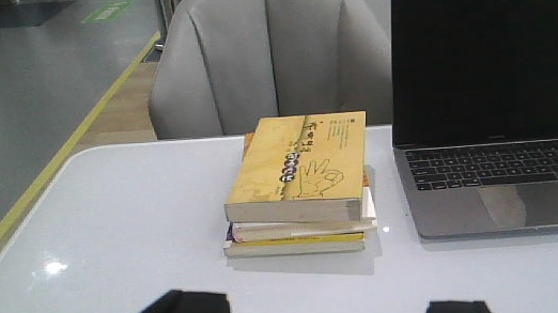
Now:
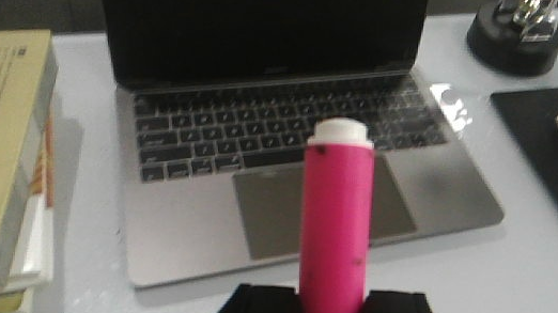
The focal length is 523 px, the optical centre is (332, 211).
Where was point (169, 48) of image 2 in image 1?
[428, 122]
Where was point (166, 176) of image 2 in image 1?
[432, 188]
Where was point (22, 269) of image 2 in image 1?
[367, 215]
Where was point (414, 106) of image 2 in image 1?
out of view
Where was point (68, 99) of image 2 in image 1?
[364, 156]
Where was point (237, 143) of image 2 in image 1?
[476, 173]
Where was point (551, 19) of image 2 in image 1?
out of view
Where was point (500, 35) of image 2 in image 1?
out of view
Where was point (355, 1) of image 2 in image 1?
[555, 86]
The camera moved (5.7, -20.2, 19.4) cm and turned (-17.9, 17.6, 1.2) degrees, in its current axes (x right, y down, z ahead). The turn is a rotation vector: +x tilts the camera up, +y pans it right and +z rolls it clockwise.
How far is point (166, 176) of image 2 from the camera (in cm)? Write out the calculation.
Same point in image 1: (432, 188)
Lens distortion: small
Corrected for the turn = (432, 188) rotated by (17.9, -17.6, -1.2) degrees = (267, 16)
Parallax in y = 16 − 176 = -160 px
Pixels from centre = 16 − 211 = -195 px
Depth = (focal length × move down − pixels from centre × move ahead) / parallax = (523 × (-20.2) − (-195) × 19.4) / (-160) = (-10564.6 − (-3783)) / (-160) = -6781.6 / (-160) = 42.4 cm
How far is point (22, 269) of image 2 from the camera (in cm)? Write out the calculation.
Same point in image 1: (367, 215)
Lens distortion: small
Corrected for the turn = (367, 215) rotated by (17.9, -17.6, -1.2) degrees = (198, 44)
Parallax in y = 44 − 269 = -225 px
Pixels from centre = 44 − 211 = -167 px
Depth = (focal length × move down − pixels from centre × move ahead) / parallax = (523 × (-20.2) − (-167) × 19.4) / (-225) = (-10564.6 − (-3239.8)) / (-225) = -7324.8 / (-225) = 32.6 cm
